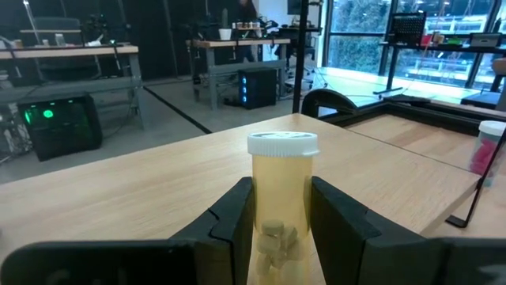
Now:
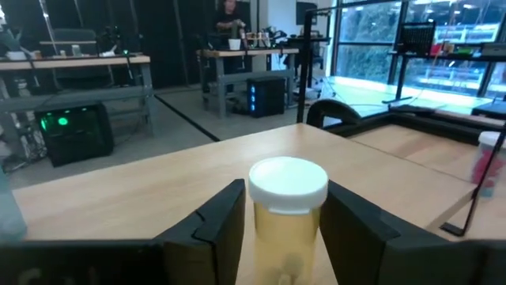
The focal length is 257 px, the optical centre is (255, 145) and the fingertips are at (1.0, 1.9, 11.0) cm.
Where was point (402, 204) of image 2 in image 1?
[406, 196]
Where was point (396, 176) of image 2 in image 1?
[400, 166]
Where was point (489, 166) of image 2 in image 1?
[494, 156]
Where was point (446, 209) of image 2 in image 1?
[453, 200]
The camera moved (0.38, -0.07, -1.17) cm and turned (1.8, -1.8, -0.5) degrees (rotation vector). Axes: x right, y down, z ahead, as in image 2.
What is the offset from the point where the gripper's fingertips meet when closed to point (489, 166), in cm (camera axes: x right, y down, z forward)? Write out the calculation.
Match in image 1: (494, 156)
Lens distortion: small
Corrected for the turn = (494, 156) rotated by (-1.8, 1.8, 0.5) degrees = (510, 167)
Parallax in x = 510 - 489 = 21 px
Pixels from centre = 510 - 255 = 255 px
Depth = (focal length * move right - pixels from centre * move ahead) / parallax = (257 * 0.38 - 255 * (-1.17)) / 21 = (97.66 - (-298.35)) / 21 = 396.01 / 21 = 18.9 cm
Right of the camera ≈ 17.4 cm
Down from the camera ≈ 1.6 cm
From the fingertips = (right, down, depth) - fingertips = (17.4, 1.6, 18.9) - (1.0, 1.9, 11.0) = (16.4, -0.3, 7.9) cm
Would closing now pinch that exact spot? no
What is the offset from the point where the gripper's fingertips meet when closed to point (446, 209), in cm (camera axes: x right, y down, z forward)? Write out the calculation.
Match in image 1: (453, 200)
Lens distortion: small
Corrected for the turn = (453, 200) rotated by (-1.8, 1.8, 0.5) degrees = (467, 212)
Parallax in x = 467 - 446 = 21 px
Pixels from centre = 467 - 255 = 212 px
Depth = (focal length * move right - pixels from centre * move ahead) / parallax = (257 * 0.38 - 212 * (-1.17)) / 21 = (97.66 - (-248.04)) / 21 = 345.7 / 21 = 16.5 cm
Right of the camera ≈ 12.4 cm
Down from the camera ≈ 4.2 cm
From the fingertips = (right, down, depth) - fingertips = (12.4, 4.2, 16.5) - (1.0, 1.9, 11.0) = (11.4, 2.3, 5.5) cm
Would closing now pinch that exact spot? no
